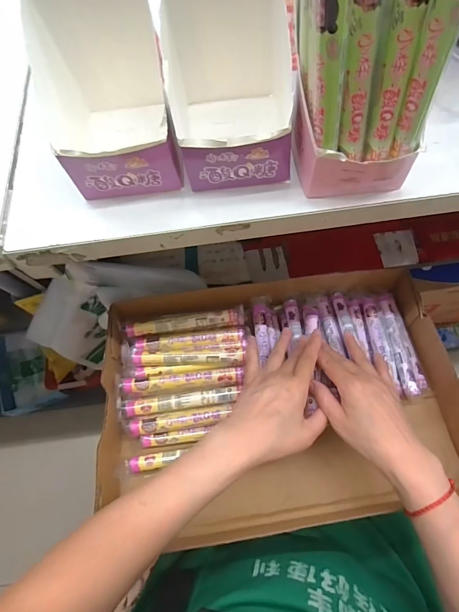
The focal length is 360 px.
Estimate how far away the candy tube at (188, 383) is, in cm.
43.4
